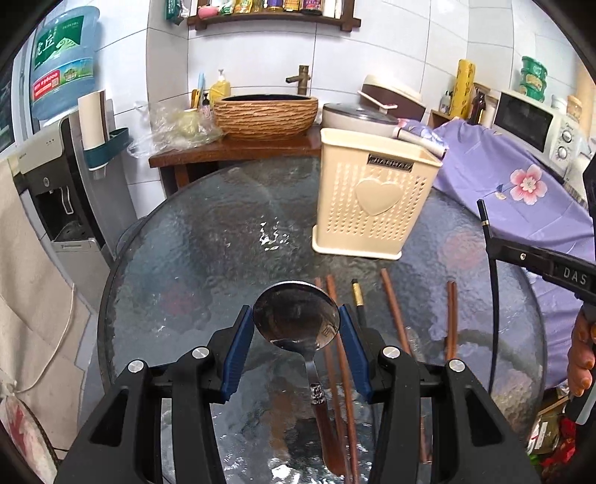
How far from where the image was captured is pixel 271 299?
0.12m

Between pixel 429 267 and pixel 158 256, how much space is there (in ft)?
1.34

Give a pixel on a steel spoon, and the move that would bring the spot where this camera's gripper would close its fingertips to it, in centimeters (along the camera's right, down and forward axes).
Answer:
(298, 320), offset (0.1, 0.2, -1.6)

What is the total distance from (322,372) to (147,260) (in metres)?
0.28

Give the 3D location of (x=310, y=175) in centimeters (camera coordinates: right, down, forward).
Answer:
(2.9, -17.5, 51.2)

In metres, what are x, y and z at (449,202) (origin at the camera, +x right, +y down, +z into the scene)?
(0.391, -0.124, 0.488)

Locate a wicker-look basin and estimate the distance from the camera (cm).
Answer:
[266,114], 59.5 cm

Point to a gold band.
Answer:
[358, 302]

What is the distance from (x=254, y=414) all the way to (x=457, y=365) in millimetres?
172

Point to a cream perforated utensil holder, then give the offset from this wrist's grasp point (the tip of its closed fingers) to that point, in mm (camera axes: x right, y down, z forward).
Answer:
[373, 201], offset (88, -92, 123)

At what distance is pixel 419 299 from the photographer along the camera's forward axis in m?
0.27

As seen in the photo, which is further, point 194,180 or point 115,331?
point 194,180

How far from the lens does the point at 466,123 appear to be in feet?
2.37

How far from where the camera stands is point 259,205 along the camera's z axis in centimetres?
40.2

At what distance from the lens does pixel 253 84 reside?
0.84 metres

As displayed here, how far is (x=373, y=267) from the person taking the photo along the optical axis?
0.993 ft

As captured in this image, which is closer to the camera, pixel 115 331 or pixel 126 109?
pixel 115 331

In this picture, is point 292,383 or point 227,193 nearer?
point 292,383

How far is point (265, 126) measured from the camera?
62.9 centimetres

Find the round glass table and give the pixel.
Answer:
[209, 238]

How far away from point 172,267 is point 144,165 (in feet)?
2.14

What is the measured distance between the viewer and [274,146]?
25.64 inches

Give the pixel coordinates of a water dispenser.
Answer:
(63,179)
